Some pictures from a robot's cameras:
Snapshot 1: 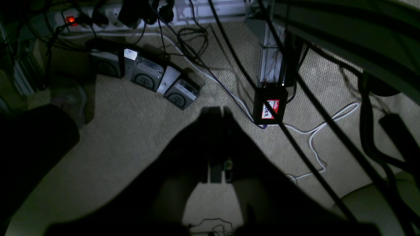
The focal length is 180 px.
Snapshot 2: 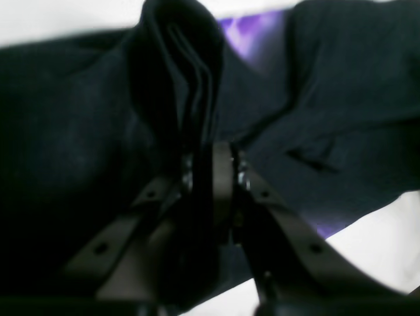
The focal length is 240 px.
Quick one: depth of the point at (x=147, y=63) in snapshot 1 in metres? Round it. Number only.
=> 0.58
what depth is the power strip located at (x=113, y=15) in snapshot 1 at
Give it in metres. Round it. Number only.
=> 0.45
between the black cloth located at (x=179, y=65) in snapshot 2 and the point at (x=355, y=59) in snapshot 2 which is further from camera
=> point at (x=355, y=59) in snapshot 2
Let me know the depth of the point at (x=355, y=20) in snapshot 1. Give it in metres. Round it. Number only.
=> 0.19
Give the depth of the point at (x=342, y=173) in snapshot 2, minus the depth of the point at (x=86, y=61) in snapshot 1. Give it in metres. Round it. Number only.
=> -0.43
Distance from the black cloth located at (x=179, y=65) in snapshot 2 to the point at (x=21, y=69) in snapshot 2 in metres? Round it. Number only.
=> 0.08
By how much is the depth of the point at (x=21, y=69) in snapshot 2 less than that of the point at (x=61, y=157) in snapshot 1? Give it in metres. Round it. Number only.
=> 0.49
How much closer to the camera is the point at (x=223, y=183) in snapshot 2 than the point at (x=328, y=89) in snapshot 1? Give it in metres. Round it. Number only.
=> 0.59
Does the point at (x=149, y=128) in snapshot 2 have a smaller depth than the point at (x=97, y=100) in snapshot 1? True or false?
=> true
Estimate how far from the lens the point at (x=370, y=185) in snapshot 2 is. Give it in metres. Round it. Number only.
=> 0.19
